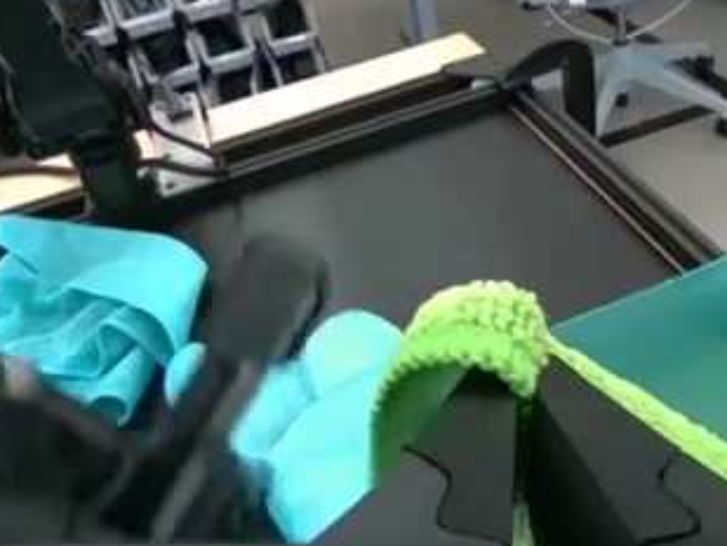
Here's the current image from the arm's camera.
(1) Say the depth of point (354, 438).
Solution: 418mm
(2) how far away is point (617, 210) from point (335, 413)
Solution: 282mm
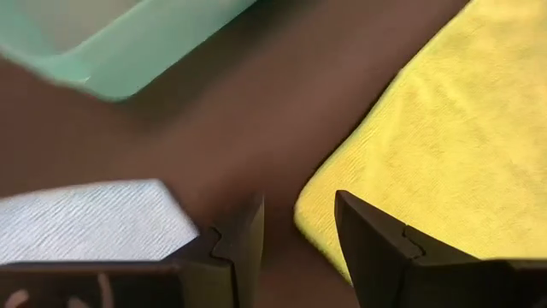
(3) Say the depth of point (236, 254).
Solution: 61mm
(4) how far away is point (355, 168) from point (273, 86)
Solution: 77mm
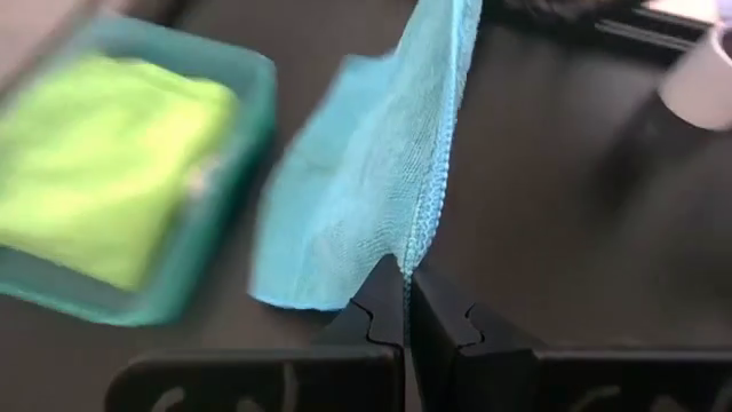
(5) Say the depth of point (646, 163).
Solution: 408mm
(6) how far away is point (682, 88) from point (187, 174)
Solution: 541mm
